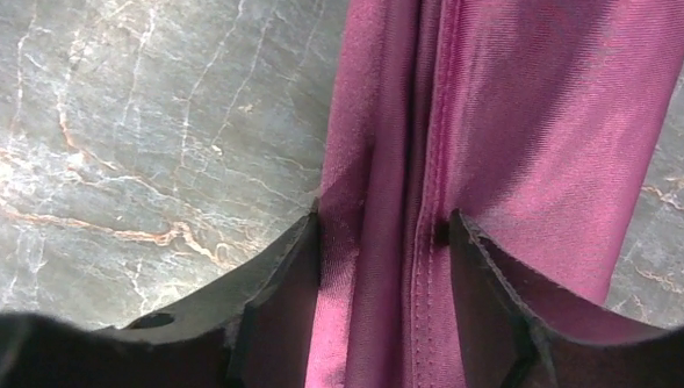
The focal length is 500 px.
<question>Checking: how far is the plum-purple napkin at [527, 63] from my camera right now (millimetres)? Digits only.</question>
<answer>128</answer>
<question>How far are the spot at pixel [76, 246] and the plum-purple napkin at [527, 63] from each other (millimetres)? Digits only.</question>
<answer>143</answer>
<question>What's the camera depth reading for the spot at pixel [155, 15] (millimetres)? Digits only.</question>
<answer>130</answer>
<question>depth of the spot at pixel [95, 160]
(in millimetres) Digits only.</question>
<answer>148</answer>
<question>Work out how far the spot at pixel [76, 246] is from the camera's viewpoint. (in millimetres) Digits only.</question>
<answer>160</answer>
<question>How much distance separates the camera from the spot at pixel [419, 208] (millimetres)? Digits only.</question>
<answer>141</answer>
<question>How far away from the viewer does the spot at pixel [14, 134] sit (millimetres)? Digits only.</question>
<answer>145</answer>
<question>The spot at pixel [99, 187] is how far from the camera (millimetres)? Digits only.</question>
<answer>151</answer>
